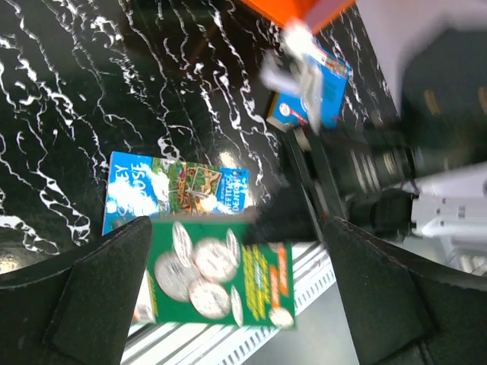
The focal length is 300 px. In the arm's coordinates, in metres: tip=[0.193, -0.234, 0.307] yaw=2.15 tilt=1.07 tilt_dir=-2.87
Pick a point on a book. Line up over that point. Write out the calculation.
Book: pixel (203, 277)
Spot straight below the gripper: (158, 221)
Gap right in the picture ≈ 0.043 m
Gap up in the picture ≈ -0.056 m
Picture right, in the arm's axes = (cos(yaw), sin(yaw)) = (cos(2.15), sin(2.15)) = (-0.547, 0.837)
Picture up, in the arm's axes = (-sin(yaw), cos(yaw)) = (-0.837, -0.547)
Move = gap right · picture right + gap up · picture up = 0.043 · (-0.547, 0.837) + (-0.056) · (-0.837, -0.547) = (0.023, 0.067) m
Goal = tip + move = (0.193, -0.234) + (0.023, 0.067) = (0.216, -0.167) m
Distance to move = √(0.023² + 0.067²) = 0.071 m
Already lined up (within 0.02 m)? 0.071 ≥ 0.02, so no
